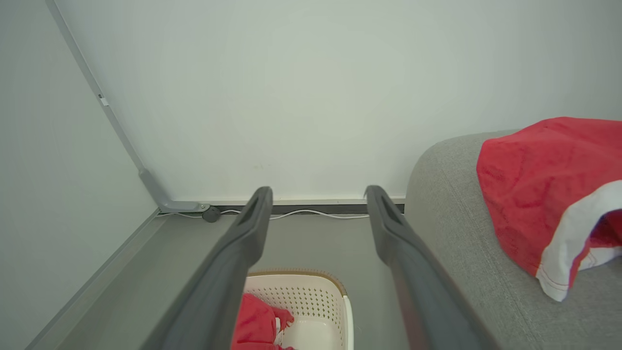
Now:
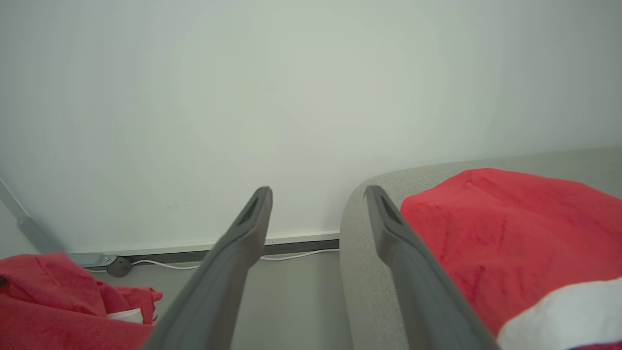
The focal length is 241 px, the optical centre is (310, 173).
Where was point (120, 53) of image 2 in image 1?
[232, 32]
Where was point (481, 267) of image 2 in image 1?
[551, 178]
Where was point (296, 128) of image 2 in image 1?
[372, 97]
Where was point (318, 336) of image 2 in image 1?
[381, 280]
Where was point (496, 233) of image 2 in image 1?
[566, 155]
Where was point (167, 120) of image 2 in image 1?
[263, 89]
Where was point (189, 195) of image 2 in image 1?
[273, 156]
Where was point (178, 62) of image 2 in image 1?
[277, 39]
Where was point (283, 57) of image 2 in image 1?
[368, 31]
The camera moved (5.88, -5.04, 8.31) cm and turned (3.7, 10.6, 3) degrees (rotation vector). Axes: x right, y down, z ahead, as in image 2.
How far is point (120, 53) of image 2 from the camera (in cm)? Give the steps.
Match in image 1: (232, 32)
Lens distortion: too large to triangulate
Depth by eye: about 41.9 cm
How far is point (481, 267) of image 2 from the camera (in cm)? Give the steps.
Match in image 1: (551, 178)
Lens distortion: too large to triangulate
Depth by eye: about 14.5 cm
